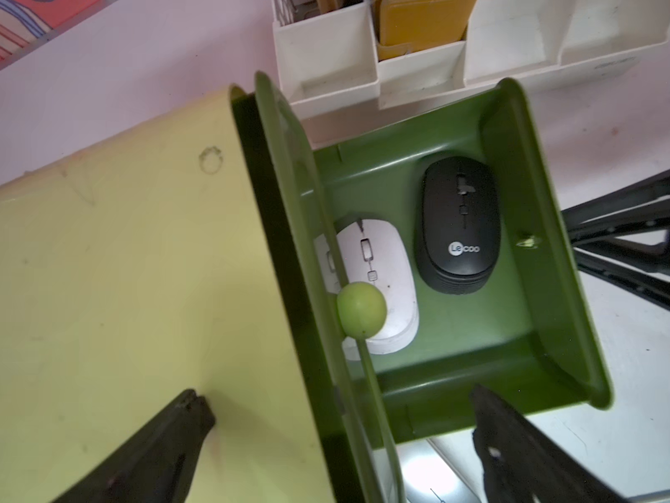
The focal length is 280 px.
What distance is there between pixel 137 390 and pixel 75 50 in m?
0.505

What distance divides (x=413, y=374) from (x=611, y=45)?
1.158 feet

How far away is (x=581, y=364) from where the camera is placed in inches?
6.90

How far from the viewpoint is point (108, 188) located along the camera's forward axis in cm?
10.7

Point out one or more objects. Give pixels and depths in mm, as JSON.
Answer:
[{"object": "open green drawer", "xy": [557, 305], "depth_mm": 182}]

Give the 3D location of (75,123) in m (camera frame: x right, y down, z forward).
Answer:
(-0.358, -0.165, 0.383)

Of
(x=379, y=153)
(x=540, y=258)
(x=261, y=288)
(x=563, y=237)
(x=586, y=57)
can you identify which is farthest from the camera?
(x=586, y=57)

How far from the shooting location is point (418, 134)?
20.9cm

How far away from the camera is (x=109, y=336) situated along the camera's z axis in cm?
10.6

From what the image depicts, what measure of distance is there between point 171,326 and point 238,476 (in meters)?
0.053

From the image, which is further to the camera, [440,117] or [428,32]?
[428,32]

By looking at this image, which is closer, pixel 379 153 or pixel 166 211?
pixel 166 211

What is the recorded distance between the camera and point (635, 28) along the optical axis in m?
0.269

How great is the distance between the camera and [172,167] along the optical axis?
0.333 feet

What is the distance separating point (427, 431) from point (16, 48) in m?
0.710

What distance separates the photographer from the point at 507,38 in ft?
0.872

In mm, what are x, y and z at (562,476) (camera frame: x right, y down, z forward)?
(49, 45, 61)

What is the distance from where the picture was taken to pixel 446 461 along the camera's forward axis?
0.972 feet
